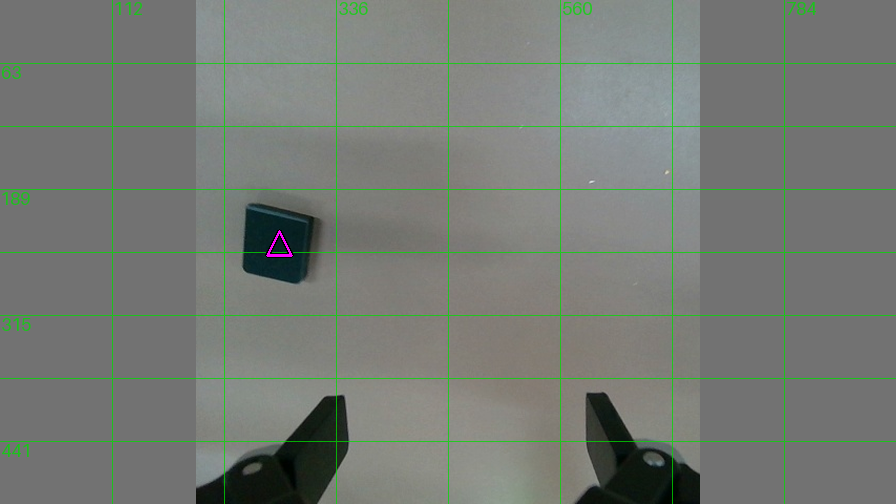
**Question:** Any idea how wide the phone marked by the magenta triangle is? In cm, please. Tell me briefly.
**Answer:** Approximately 7.5 centimetres.

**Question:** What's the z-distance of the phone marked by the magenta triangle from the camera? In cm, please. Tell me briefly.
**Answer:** Somewhere near 46.5 centimetres.

